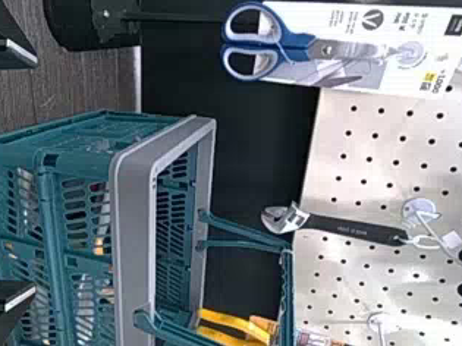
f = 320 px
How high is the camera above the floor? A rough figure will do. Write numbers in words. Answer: Two hundred twenty-four millimetres.
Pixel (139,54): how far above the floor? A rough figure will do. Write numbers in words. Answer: Zero millimetres.
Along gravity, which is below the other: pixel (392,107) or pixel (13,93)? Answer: Pixel (13,93).
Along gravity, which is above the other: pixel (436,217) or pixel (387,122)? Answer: Pixel (436,217).
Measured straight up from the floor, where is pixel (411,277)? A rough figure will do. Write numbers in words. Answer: Four hundred thirty millimetres.
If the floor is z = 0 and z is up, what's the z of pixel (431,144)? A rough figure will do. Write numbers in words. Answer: Four hundred two millimetres.
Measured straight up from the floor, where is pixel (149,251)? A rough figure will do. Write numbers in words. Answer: One hundred fifty-three millimetres.
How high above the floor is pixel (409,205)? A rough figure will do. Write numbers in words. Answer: Three hundred ninety-nine millimetres.
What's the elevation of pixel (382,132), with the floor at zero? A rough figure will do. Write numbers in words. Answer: Three hundred forty-nine millimetres.
